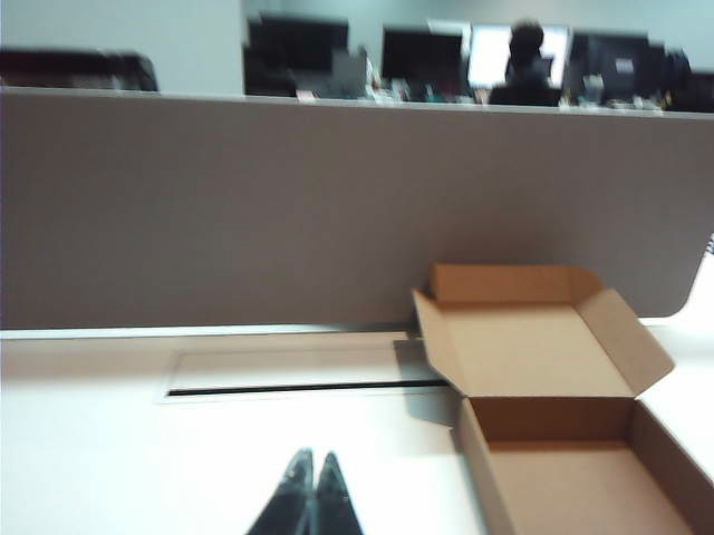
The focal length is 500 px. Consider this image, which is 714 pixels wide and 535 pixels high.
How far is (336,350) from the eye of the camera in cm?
74.1

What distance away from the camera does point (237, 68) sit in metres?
2.211

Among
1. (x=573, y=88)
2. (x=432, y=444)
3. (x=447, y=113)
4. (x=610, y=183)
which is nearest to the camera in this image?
(x=432, y=444)

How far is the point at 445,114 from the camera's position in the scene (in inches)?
25.32

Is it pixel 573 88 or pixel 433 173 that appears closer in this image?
pixel 433 173

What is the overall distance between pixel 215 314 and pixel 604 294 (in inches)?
21.73

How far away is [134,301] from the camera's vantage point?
0.716 meters

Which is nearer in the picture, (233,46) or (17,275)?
(17,275)

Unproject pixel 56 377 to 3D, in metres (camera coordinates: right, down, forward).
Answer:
(-0.402, 0.141, 0.660)

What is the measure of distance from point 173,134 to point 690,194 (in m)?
0.716

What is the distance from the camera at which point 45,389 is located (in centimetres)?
63.6

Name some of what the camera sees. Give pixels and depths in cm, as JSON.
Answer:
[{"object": "box", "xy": [558, 469], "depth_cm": 54.9}]

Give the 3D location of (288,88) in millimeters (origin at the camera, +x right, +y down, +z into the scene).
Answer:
(-408, -944, 2656)

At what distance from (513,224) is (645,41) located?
3925mm

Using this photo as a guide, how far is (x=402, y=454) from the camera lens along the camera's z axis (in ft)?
1.838

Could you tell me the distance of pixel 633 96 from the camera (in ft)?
12.732

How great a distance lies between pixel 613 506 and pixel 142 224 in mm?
635

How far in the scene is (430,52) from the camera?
363.8cm
